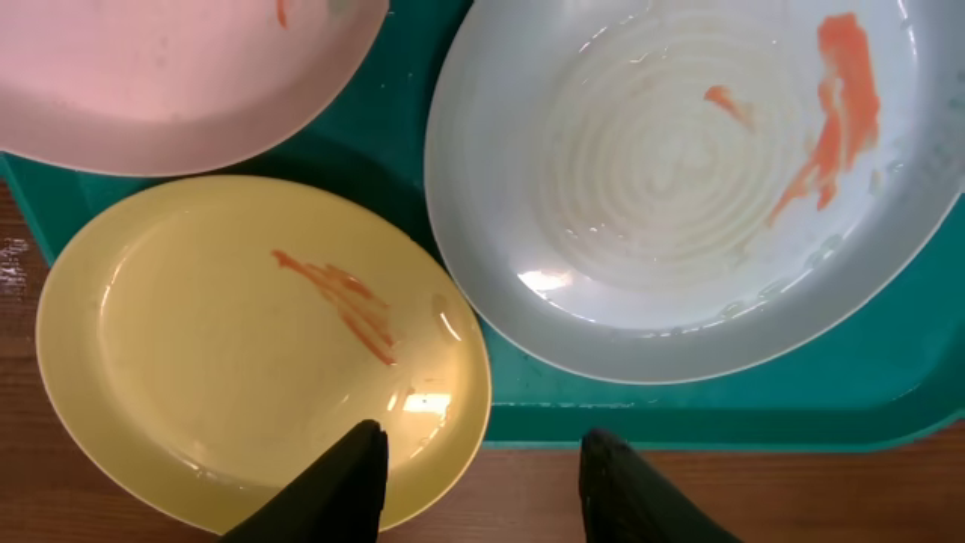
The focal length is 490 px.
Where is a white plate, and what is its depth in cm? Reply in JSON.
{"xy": [664, 181], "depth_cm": 18.6}
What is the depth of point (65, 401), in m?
0.207
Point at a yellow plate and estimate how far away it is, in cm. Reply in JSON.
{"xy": [258, 347], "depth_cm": 22.1}
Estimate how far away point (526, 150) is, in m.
0.180
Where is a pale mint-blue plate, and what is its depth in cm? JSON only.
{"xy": [694, 180], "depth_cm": 18.5}
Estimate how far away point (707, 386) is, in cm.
24.5
